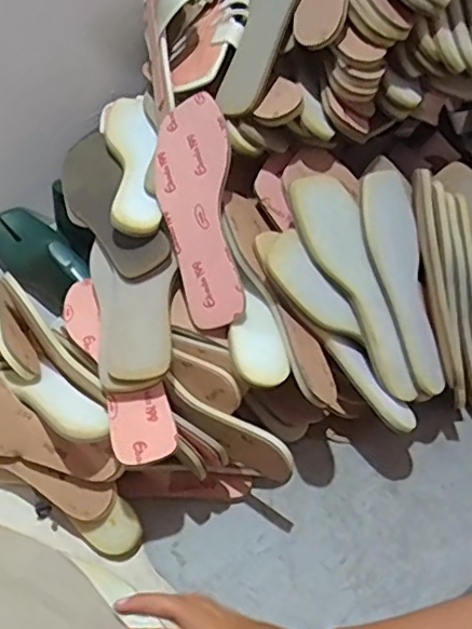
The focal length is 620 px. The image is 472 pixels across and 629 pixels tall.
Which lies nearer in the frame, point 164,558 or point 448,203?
point 164,558

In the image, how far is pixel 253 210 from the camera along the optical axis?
0.668m

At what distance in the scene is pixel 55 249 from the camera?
2.365 feet

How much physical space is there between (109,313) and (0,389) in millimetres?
131

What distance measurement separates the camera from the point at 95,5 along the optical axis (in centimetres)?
72.0

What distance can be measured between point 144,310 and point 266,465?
186 millimetres

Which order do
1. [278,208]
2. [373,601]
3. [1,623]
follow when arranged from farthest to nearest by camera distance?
[278,208] > [373,601] > [1,623]

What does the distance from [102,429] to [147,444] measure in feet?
0.159

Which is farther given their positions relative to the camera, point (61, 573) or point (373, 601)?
point (373, 601)

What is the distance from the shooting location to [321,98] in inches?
25.60

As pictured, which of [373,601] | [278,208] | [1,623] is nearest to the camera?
[1,623]

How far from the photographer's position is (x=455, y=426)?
2.273 feet

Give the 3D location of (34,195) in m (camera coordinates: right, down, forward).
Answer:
(-0.267, -0.158, 0.825)

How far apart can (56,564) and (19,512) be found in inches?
8.43

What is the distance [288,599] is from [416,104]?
51.4 cm

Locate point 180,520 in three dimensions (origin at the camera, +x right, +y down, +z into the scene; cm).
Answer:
(-5.6, 20.8, 61.8)

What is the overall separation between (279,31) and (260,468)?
42.1 centimetres

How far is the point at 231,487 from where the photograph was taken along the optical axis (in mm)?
628

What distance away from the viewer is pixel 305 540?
606mm

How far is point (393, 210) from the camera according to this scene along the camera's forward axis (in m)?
0.651

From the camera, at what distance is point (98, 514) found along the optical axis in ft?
1.896

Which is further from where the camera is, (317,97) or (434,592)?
(317,97)

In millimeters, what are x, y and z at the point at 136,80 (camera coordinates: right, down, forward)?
(-126, -294, 796)
